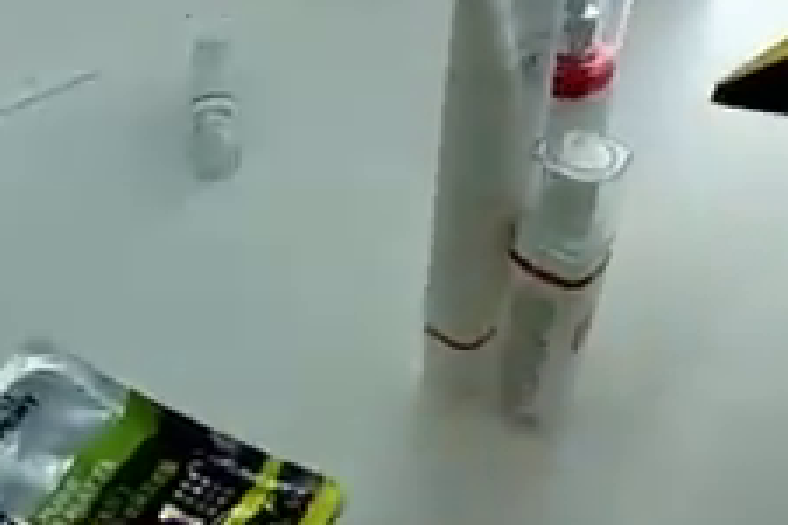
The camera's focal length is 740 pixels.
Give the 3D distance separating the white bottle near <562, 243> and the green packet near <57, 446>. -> 20.7 cm.
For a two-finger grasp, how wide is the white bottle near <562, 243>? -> 3.0 cm.
